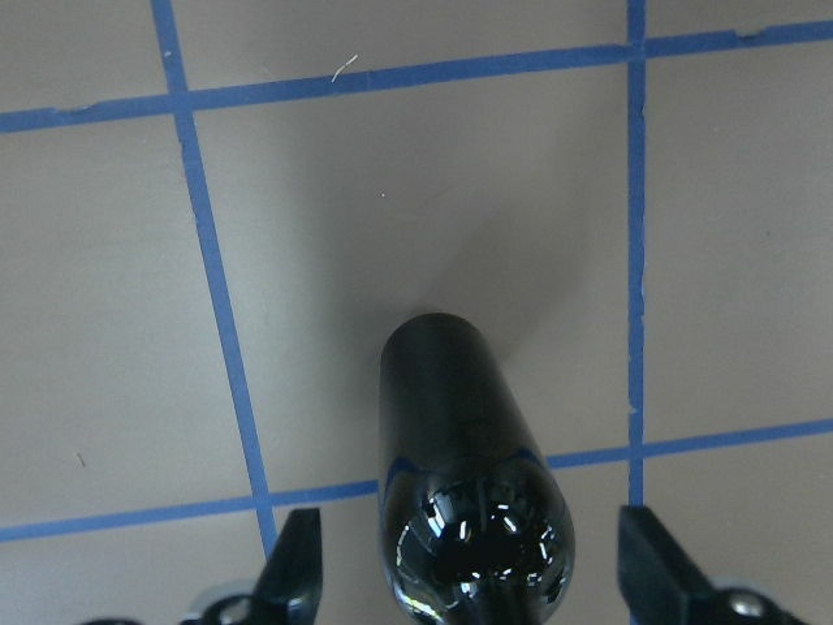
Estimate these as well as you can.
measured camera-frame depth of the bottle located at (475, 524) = 18 cm
